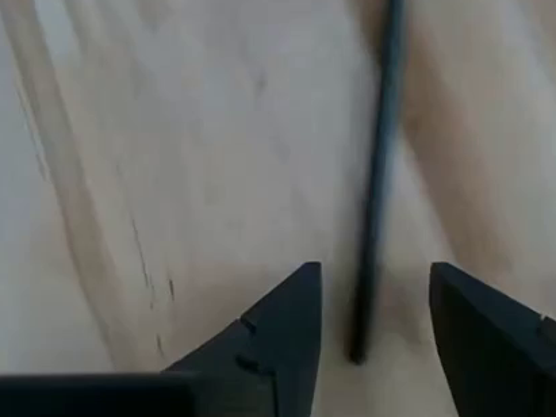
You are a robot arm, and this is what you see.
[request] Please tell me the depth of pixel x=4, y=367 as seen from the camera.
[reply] 131 mm.
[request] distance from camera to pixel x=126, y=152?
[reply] Maybe 129 mm.
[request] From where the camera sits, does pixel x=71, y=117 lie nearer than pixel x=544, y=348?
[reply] no
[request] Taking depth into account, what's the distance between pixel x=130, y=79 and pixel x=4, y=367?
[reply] Straight line: 87 mm.
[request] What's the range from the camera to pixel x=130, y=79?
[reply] Close to 130 mm.
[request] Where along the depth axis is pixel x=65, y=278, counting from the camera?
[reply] 130 mm from the camera.
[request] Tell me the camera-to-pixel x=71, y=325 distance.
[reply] Roughly 128 mm.
